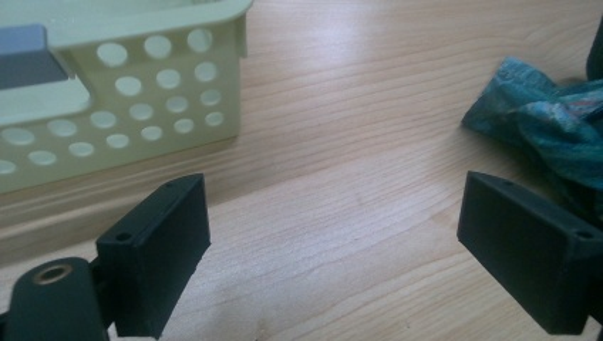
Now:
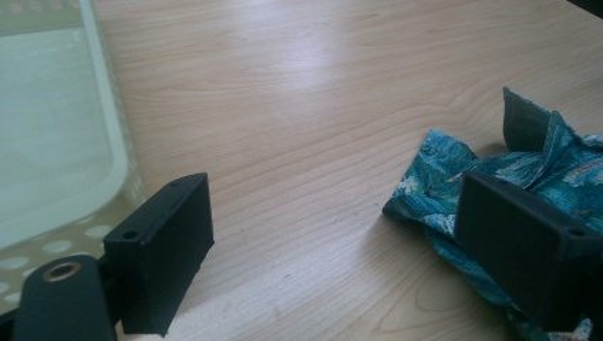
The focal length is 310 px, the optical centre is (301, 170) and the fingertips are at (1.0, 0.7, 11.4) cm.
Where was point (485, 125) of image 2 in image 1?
[563, 61]
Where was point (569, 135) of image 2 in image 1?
out of view
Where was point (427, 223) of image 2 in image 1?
[528, 112]
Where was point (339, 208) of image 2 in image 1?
[414, 116]
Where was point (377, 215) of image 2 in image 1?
[455, 126]
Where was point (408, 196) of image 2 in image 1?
[509, 85]
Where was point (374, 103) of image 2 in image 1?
[445, 30]
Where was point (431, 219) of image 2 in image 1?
[535, 107]
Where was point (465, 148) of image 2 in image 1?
[544, 77]
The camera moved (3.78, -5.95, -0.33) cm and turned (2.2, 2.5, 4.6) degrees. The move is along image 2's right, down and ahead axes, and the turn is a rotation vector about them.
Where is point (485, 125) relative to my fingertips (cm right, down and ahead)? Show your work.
In image 1: (563, 61)
Lens distortion: small
Without the rotation = (563, 61) rotated by (-2.2, -2.5, -4.6) degrees = (529, 59)
Parallax in y = 59 - 125 = -66 px
Pixels from centre = 59 - 170 = -111 px
Depth = (focal length × move down - pixels from centre × move ahead) / parallax = (310 × (-5.95) - (-111) × (-0.33)) / (-66) = (-1844.5 - 36.63) / (-66) = -1881.13 / (-66) = 28.5 cm
Right of the camera ≈ 17.1 cm
Down from the camera ≈ -4.2 cm
From the fingertips = (right, down, depth) - fingertips = (17.1, -4.2, 28.5) - (1.0, 0.7, 11.4) = (16.1, -4.9, 17.1) cm
Is that point where the fingertips would close? no
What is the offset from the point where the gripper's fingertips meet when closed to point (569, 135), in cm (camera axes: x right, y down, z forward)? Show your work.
In image 1: out of view, so can't triangulate
Depth ≈ 18.4 cm
Right of the camera ≈ 16.1 cm
Down from the camera ≈ -2.1 cm
From the fingertips = (right, down, depth) - fingertips = (16.1, -2.1, 18.4) - (1.0, 0.7, 11.4) = (15.1, -2.8, 7.0) cm
Is that point where the fingertips would close? no
